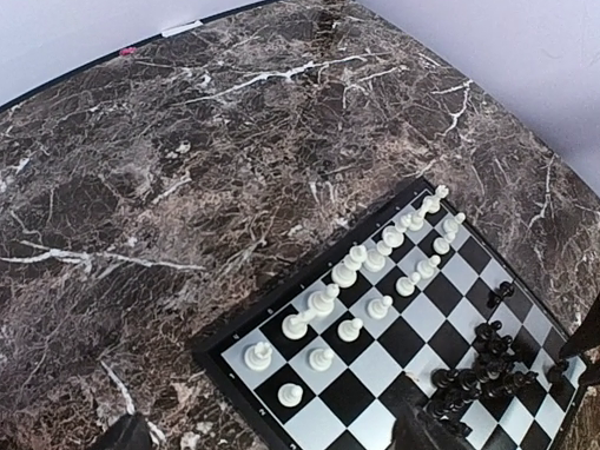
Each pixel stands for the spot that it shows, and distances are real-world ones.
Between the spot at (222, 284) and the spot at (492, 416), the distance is 0.246 meters.
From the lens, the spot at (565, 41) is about 0.494 meters away.
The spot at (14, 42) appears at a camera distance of 0.324 meters.
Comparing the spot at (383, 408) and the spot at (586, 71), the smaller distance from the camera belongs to the spot at (383, 408).
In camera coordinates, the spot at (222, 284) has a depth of 0.306 meters.
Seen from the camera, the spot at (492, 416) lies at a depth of 0.281 meters.
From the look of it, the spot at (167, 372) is 0.260 meters from the camera.
